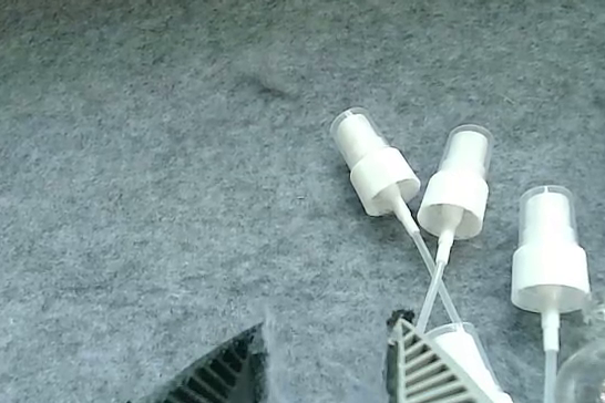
To nest the spray top fitted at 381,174 onto the bottle at 595,398, which horizontal direction must the spray top fitted move as the camera sees it: right or left? Answer: right
If motion from the spray top fitted's position to the bottle at 595,398's position continued one more equal step, would it end up to the left or right of the bottle at 595,398? Answer: right
Rotating the picture 90 degrees counterclockwise, which would sit farther left, the spray top fitted or the bottle at 595,398? Answer: the spray top fitted
If this image loads line by line from the bottom up, which of the spray top fitted or the bottle at 595,398 appears on screen first? Answer: the bottle
